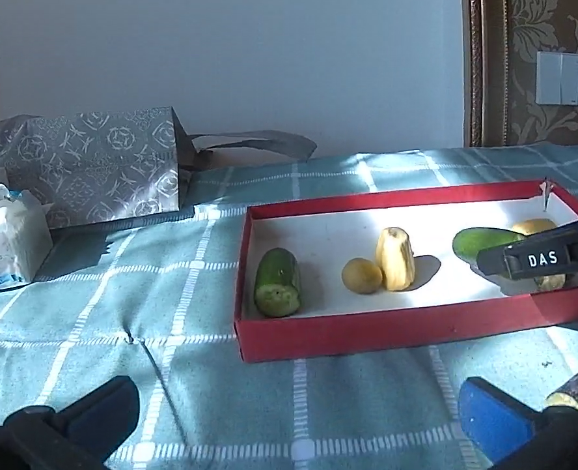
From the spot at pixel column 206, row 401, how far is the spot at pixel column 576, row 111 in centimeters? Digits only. 77.0
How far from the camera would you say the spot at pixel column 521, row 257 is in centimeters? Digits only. 24.5
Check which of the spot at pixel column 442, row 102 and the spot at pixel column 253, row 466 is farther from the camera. spot at pixel column 442, row 102
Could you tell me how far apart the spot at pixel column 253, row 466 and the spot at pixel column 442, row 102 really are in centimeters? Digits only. 71.5
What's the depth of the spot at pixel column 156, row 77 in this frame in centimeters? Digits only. 76.9
